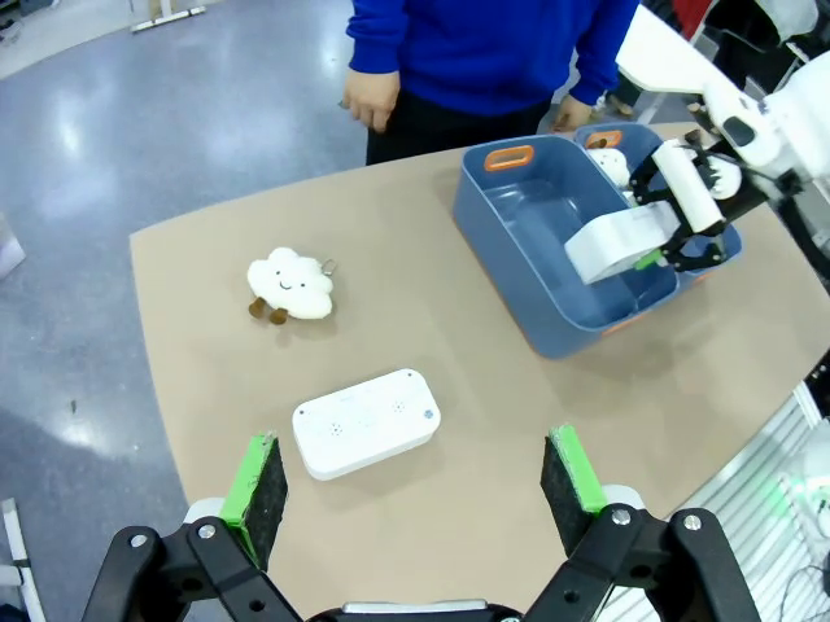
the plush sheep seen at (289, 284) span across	9.0 centimeters
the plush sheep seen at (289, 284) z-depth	49.5 centimeters
